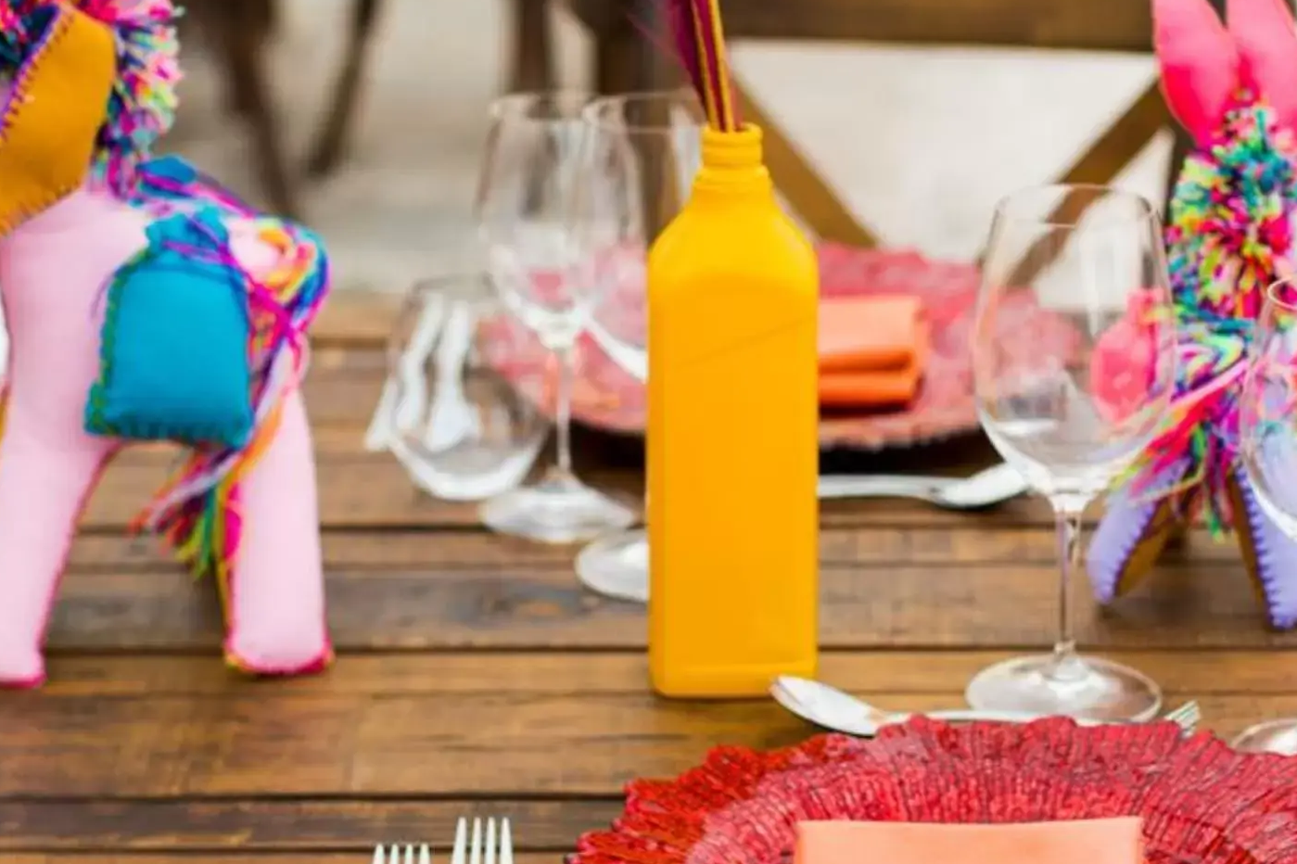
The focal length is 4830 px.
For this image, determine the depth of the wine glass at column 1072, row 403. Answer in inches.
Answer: 79.3
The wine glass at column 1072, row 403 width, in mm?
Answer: 79
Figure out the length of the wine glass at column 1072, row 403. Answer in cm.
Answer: 21.8
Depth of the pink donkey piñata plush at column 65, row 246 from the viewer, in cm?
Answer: 207.9
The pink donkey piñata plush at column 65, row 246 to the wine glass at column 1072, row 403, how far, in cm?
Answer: 44.0
